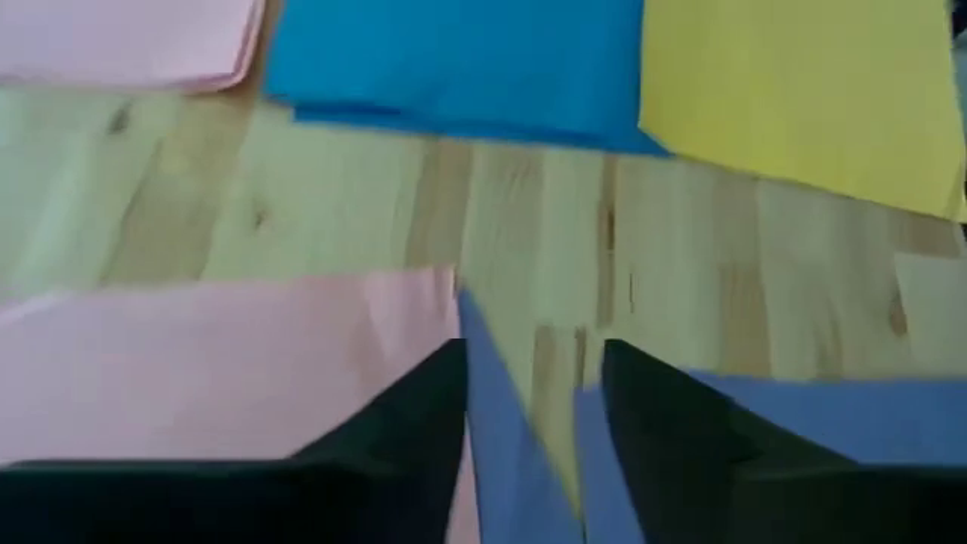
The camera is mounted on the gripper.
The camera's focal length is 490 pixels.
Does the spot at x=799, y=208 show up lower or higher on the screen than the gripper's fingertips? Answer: The spot at x=799, y=208 is higher in the photo.
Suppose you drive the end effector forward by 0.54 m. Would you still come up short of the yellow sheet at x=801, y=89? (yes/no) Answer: no
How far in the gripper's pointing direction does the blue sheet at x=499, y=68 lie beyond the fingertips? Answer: 24.5 cm forward.
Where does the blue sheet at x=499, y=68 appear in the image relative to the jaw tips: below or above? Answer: The blue sheet at x=499, y=68 appears above the jaw tips in the image.
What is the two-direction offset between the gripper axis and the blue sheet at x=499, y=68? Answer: You'd move 0.3 cm left and 7.4 cm up.
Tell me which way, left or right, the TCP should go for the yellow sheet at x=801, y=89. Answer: Looks like right.
